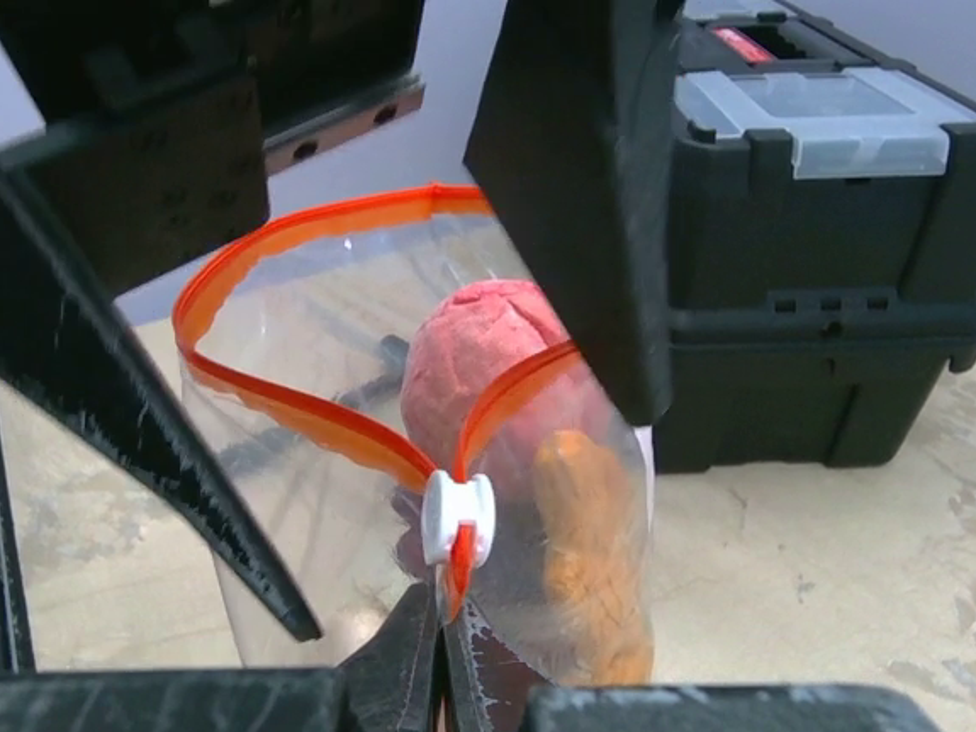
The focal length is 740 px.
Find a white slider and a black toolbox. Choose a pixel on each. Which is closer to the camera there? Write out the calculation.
White slider: pixel (455, 501), depth ≈ 12.4 cm
Black toolbox: pixel (854, 177), depth ≈ 34.1 cm
Comparison: 12.4 < 34.1
Closer: white slider
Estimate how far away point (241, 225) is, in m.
0.14
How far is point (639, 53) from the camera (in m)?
0.12
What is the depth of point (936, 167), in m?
0.34
